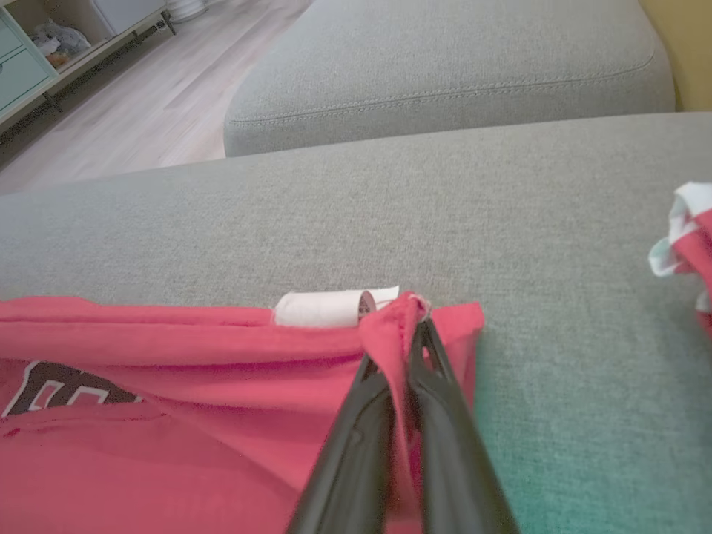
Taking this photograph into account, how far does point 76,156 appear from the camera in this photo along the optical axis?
5.229ft

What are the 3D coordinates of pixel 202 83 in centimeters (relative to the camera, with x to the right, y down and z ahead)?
(-66.4, -80.2, 174.9)

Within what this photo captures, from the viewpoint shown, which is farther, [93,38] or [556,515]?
[93,38]

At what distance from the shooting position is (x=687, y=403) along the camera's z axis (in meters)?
0.10

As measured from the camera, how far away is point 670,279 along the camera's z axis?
0.13 meters

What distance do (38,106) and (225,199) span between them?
2617 mm

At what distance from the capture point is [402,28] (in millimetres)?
464

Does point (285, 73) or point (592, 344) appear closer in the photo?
point (592, 344)

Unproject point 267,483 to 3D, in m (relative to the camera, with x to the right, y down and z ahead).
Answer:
(-0.029, 0.072, 0.120)

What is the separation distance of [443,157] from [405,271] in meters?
0.11

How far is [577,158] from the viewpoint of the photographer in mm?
209

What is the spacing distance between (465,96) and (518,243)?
10.73 inches

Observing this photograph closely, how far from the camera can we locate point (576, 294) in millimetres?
142

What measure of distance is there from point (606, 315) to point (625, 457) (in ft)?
0.18

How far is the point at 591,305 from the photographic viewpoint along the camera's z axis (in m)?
0.14

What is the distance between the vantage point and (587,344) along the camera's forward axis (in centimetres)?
12.7

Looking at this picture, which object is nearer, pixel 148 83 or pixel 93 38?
pixel 148 83
